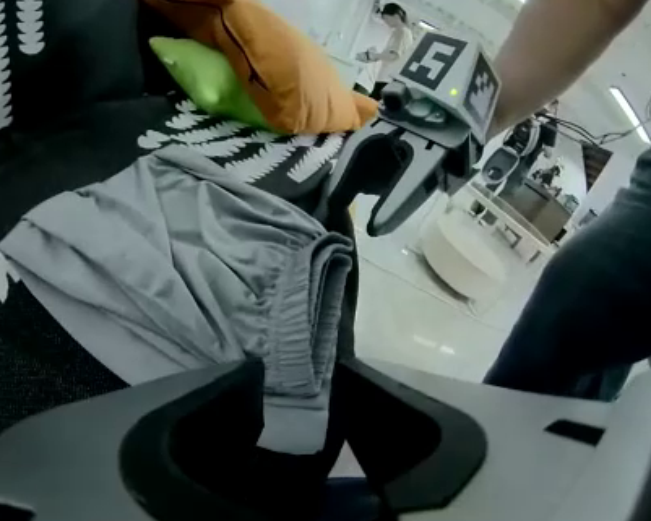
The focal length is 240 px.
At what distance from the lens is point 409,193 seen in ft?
0.635

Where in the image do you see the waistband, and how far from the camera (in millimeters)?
(307, 305), 179 millimeters

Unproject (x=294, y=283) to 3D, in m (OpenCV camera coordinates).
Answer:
(-0.024, 0.018, 0.190)

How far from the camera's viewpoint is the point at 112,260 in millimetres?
137

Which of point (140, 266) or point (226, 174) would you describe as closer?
point (140, 266)

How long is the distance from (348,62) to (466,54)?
6.908ft

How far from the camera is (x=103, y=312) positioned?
123mm

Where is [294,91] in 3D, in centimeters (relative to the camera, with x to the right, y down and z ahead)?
(-4.1, -24.7, 30.9)

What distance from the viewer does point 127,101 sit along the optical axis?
33.9cm

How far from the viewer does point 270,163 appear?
354mm

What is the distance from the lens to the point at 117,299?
0.427 ft

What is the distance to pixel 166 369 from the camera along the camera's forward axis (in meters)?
0.129

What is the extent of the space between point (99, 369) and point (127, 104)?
0.496 meters

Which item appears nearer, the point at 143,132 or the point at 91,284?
the point at 91,284

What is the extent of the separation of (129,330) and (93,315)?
2.6cm

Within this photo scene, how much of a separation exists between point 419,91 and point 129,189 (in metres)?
0.283

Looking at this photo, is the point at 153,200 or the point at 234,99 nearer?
the point at 153,200

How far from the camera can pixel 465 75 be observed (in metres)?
0.147
